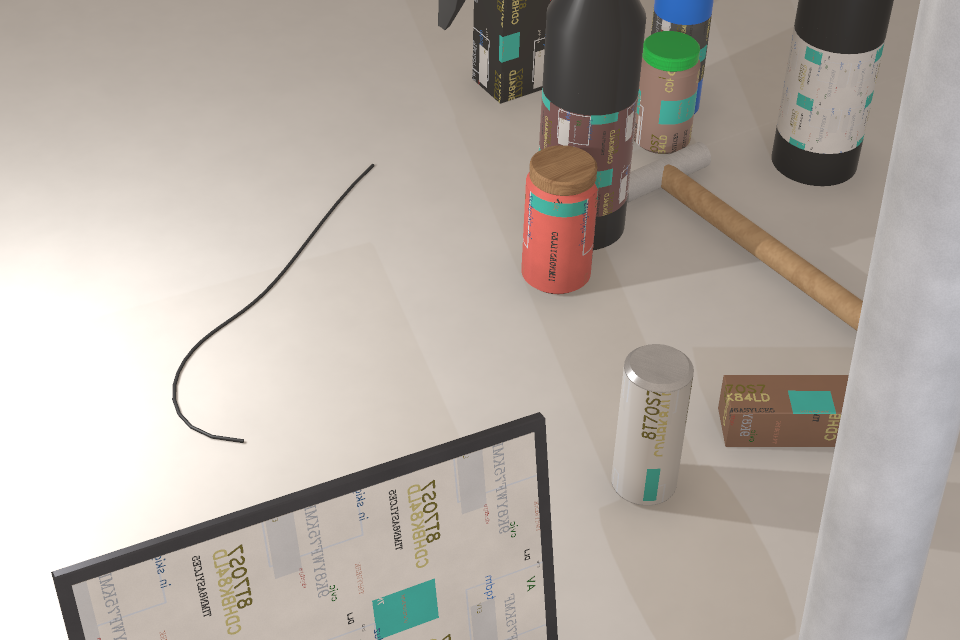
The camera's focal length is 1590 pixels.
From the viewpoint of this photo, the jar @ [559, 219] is 1.41 m away.
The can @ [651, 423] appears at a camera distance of 1.21 m.
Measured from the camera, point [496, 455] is 1.05 m away.
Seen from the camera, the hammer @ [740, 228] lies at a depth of 1.51 m.
